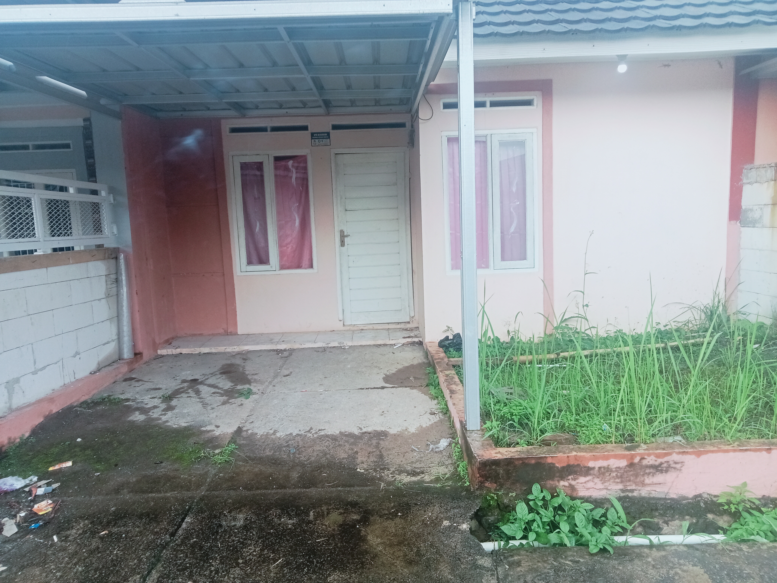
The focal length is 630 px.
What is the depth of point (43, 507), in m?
3.03
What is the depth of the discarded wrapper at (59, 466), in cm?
359.0
